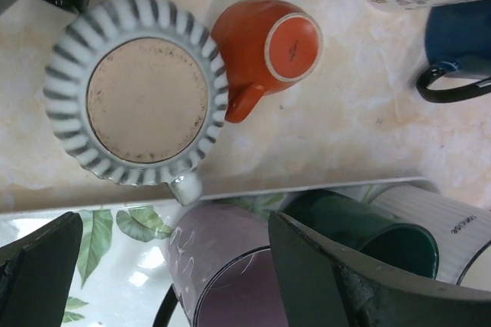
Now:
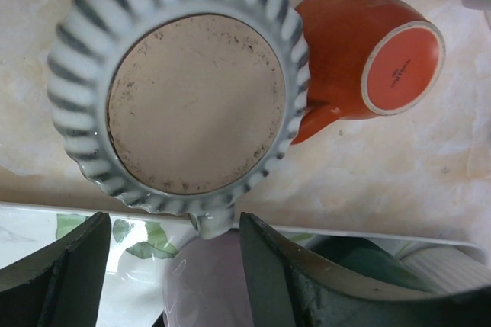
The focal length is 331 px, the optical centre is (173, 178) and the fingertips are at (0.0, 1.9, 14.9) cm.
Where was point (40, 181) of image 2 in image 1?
[52, 191]
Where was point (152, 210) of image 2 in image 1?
[136, 183]
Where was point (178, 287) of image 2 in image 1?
[176, 256]
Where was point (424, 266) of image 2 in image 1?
[384, 203]
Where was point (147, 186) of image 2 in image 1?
[126, 161]
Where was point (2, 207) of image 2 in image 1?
[26, 216]
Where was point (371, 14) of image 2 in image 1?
[262, 14]
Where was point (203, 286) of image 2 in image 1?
[196, 250]
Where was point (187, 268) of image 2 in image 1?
[179, 238]
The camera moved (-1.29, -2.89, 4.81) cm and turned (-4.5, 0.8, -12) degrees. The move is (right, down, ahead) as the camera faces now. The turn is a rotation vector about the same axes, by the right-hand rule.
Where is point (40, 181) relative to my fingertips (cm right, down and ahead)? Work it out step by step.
Match in image 1: (52, 191)
Lens distortion: small
Without the rotation = (52, 191) rotated by (4.5, -0.8, 12) degrees = (49, 139)
Shift in y = 139 − 181 = -42 px
Pixels from centre = 139 − 178 = -39 px
Depth = (focal length × move down − pixels from centre × move ahead) ÷ shift = (331 × (-2.89) − (-39) × 4.81) ÷ (-42) = (-956.59 − (-187.59)) ÷ (-42) = -769 ÷ (-42) = 18.3 cm
Right of the camera = (x − centre x) × depth ÷ focal length = (40 − 173) × 18.3 ÷ 331 = -7.4 cm
Down from the camera = (y − centre y) × depth ÷ focal length = (181 − 178) × 18.3 ÷ 331 = 0.2 cm
Offset = (right, down, depth) − fingertips = (-7.4, 0.2, 18.3) − (0.0, 1.9, 14.9) = (-7.4, -1.7, 3.4) cm
Between the fingers? no
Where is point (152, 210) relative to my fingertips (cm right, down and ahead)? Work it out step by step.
Match in image 1: (136, 183)
Lens distortion: small
Without the rotation = (136, 183) rotated by (4.5, -0.8, 12) degrees = (134, 149)
Shift in y = 149 − 210 = -61 px
Pixels from centre = 149 − 178 = -29 px
Depth = (focal length × move down − pixels from centre × move ahead) ÷ shift = (331 × (-2.89) − (-29) × 4.81) ÷ (-61) = (-956.59 − (-139.49)) ÷ (-61) = -817.1 ÷ (-61) = 13.4 cm
Right of the camera = (x − centre x) × depth ÷ focal length = (152 − 173) × 13.4 ÷ 331 = -0.9 cm
Down from the camera = (y − centre y) × depth ÷ focal length = (210 − 178) × 13.4 ÷ 331 = 1.3 cm
Offset = (right, down, depth) − fingertips = (-0.9, 1.3, 13.4) − (0.0, 1.9, 14.9) = (-0.9, -0.6, -1.5) cm
Between the fingers? maybe
